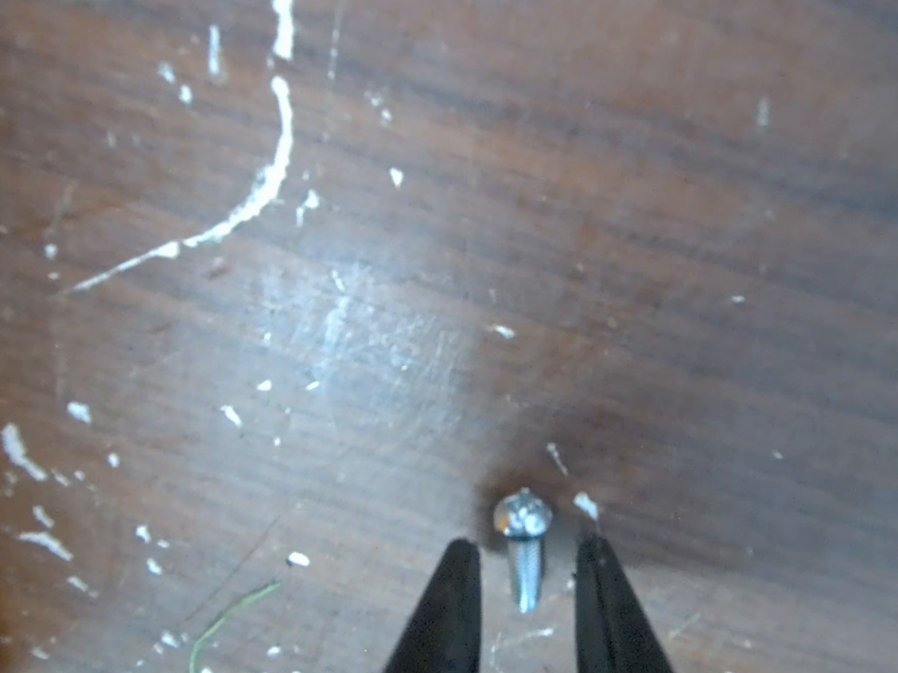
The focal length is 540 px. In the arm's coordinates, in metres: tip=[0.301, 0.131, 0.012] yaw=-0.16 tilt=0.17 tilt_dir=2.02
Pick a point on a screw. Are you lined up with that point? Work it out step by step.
Screw: at (523, 553)
Where the gripper would land: (523, 564)
Offset right in the image: about 0.000 m
Offset up in the image: about 0.002 m
Image right, in the arm's axes = (cos(yaw), sin(yaw)) = (cos(-0.16), sin(-0.16)) = (0.987, -0.159)
Image up, in the arm's axes = (-sin(yaw), cos(yaw)) = (0.159, 0.987)
Move = offset right * image right + offset up * image up = 0.000 * (0.987, -0.159) + 0.002 * (0.159, 0.987) = (0.000, 0.002) m
New position = tip + move = (0.301, 0.131) + (0.000, 0.002) = (0.301, 0.133) m
Length of the move = sqrt(0.000^2 + 0.002^2) = 0.002 m
Lined up (within 0.02 m)? 0.002 < 0.02, so yes
